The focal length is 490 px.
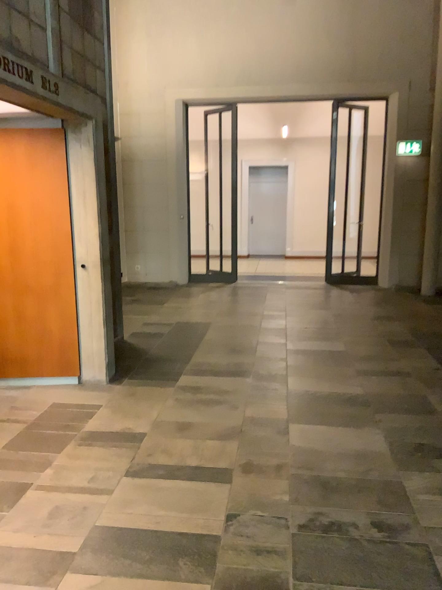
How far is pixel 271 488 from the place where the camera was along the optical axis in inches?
99.1

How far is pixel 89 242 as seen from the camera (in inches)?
151

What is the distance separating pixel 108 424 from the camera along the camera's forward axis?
3277 mm

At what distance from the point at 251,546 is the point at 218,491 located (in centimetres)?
43

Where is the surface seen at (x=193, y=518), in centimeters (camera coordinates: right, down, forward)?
(-12, 107, 229)

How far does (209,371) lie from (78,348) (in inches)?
44.0

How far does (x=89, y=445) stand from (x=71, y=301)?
1.33 meters

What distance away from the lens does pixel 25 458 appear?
9.34 feet

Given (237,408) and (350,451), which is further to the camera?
(237,408)

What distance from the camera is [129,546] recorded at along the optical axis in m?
2.12

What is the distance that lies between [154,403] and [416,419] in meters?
1.83

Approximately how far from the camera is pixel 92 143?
371 centimetres

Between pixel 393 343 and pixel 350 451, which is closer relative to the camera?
pixel 350 451

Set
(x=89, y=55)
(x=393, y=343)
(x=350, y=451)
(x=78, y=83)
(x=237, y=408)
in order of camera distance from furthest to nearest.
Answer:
1. (x=393, y=343)
2. (x=89, y=55)
3. (x=78, y=83)
4. (x=237, y=408)
5. (x=350, y=451)

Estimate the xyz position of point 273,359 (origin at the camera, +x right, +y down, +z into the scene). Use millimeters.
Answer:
(495, 652, 4512)

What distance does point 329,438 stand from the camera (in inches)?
120

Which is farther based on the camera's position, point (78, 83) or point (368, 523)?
point (78, 83)

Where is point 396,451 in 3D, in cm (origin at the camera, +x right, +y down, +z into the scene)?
(103, 95, 287)

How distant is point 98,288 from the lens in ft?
12.9

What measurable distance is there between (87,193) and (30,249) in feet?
2.10

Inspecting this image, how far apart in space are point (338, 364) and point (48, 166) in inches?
115

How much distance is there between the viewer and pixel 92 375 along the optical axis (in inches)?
158

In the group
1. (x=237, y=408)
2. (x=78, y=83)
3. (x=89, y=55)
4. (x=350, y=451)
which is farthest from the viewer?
(x=89, y=55)
